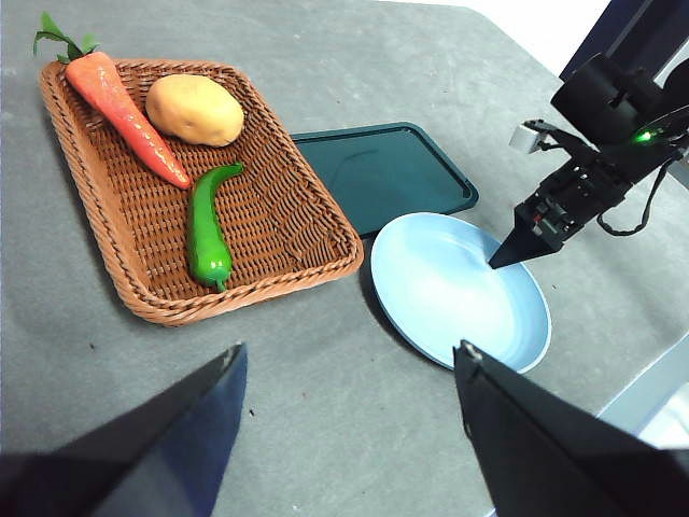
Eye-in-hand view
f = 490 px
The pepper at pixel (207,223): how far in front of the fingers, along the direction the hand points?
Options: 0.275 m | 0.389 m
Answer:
0.275 m
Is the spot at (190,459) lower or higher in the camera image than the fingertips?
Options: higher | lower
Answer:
lower
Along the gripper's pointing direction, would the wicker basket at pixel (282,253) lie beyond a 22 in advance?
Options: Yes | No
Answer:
No
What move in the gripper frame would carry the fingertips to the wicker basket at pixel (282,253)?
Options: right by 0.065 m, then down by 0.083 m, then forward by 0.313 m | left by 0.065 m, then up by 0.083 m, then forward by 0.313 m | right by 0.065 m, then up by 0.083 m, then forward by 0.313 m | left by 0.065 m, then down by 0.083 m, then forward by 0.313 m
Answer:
left by 0.065 m, then down by 0.083 m, then forward by 0.313 m
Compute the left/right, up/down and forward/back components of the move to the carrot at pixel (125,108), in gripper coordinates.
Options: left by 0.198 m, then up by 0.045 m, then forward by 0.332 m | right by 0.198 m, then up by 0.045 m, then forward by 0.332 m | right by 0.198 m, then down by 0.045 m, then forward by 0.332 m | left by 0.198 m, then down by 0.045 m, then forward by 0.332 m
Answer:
left by 0.198 m, then up by 0.045 m, then forward by 0.332 m
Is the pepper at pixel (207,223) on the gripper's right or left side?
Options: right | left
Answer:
left
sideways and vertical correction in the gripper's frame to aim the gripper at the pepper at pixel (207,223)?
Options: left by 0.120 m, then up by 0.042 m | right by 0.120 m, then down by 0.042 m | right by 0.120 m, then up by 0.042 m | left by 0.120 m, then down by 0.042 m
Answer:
left by 0.120 m, then down by 0.042 m
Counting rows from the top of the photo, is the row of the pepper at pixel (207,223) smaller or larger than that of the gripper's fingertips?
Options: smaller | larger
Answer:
smaller
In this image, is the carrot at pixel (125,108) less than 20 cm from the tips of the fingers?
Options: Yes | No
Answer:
No
